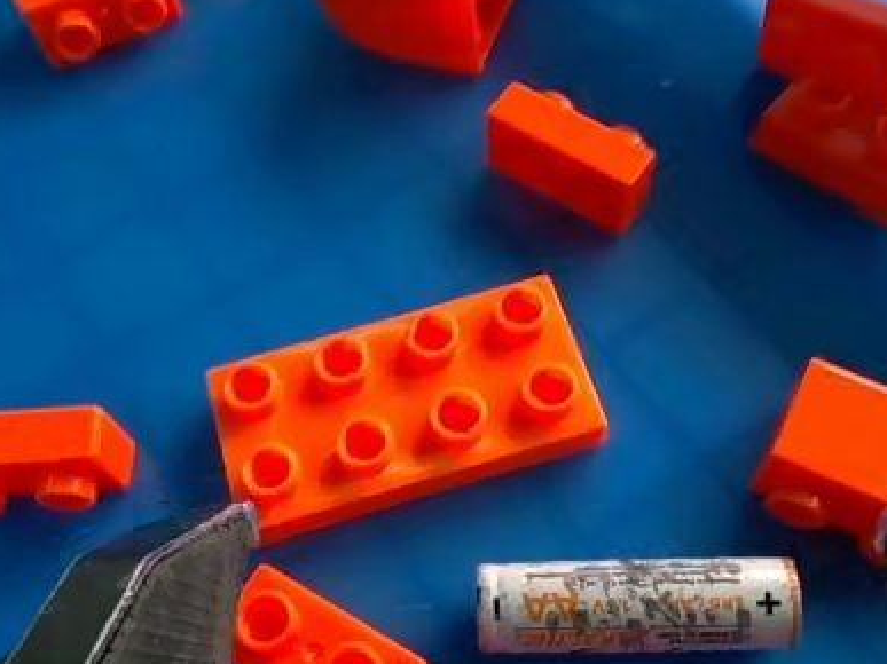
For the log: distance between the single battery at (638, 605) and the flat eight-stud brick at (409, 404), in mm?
Between the single battery at (638, 605) and the flat eight-stud brick at (409, 404), the distance is 52 millimetres.

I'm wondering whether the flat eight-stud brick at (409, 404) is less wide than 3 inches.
yes

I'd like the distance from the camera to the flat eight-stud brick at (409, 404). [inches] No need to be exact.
The camera is separated from the flat eight-stud brick at (409, 404) by 6 inches.

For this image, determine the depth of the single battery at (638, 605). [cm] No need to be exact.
The camera is separated from the single battery at (638, 605) by 13 centimetres.

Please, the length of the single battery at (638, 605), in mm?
The longest visible dimension of the single battery at (638, 605) is 47 millimetres.

